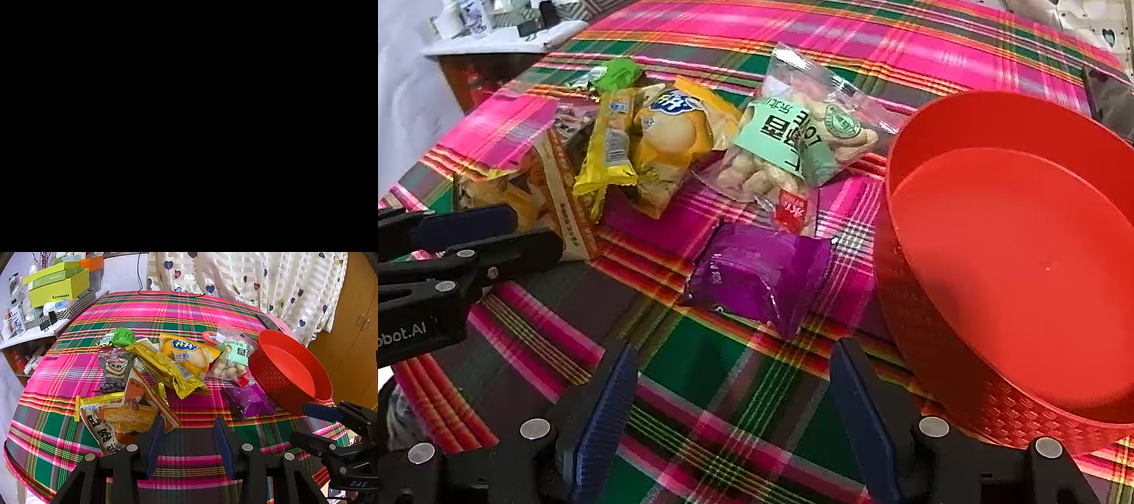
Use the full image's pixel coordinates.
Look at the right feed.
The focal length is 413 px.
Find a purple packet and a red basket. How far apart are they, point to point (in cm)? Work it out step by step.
Purple packet: pixel (760, 277), depth ≈ 17.8 cm
Red basket: pixel (934, 321), depth ≈ 13.7 cm
Gap in the image plane ≈ 6.4 cm
Depth gap = 17.8 − 13.7 = 4.1 cm
Total distance = √(gap in the image plane² + depth gap²) = √(6.4² + 4.1²) = 7.6 cm
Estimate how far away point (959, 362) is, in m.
0.129
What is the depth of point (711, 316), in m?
0.207
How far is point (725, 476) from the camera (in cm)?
15.4
